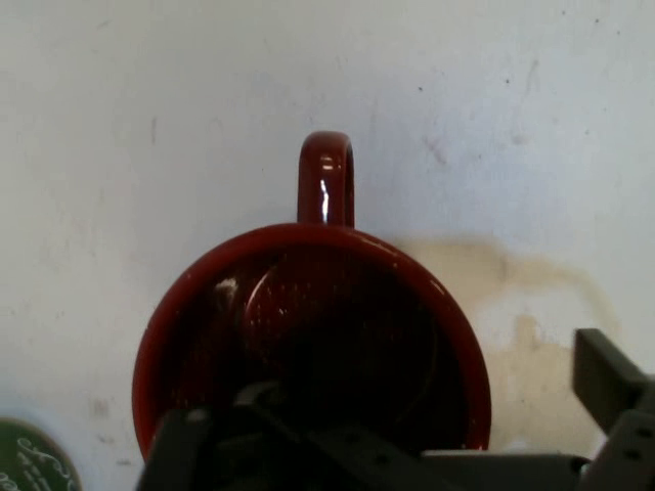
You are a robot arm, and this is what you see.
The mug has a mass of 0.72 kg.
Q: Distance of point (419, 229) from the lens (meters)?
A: Its depth is about 0.248 m.
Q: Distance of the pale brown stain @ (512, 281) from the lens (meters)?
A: About 0.245 m.
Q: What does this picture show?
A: A dark red mug seen from above on a stained white surface, with part of a round green item at the lower left and dark gripper parts along the bottom.
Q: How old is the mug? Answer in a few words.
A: Can't tell from the photo.
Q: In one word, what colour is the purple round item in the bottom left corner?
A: Green
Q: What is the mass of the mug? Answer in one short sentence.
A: The mug's mass is 0.72 kg.
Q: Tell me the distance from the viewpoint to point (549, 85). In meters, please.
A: About 0.238 m.
